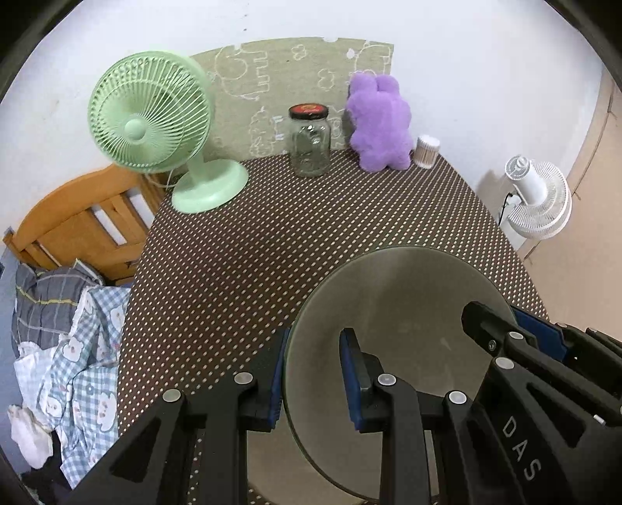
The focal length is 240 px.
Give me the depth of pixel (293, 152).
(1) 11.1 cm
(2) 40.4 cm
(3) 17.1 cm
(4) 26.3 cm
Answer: (2)
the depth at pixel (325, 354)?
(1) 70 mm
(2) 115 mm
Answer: (2)
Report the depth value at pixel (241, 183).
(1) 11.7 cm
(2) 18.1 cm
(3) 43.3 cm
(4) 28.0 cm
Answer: (3)
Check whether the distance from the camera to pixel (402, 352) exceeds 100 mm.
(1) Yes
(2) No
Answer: (1)
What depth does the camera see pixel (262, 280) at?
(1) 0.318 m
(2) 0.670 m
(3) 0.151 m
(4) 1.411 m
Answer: (1)
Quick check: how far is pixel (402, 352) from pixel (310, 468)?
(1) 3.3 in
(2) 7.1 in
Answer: (2)
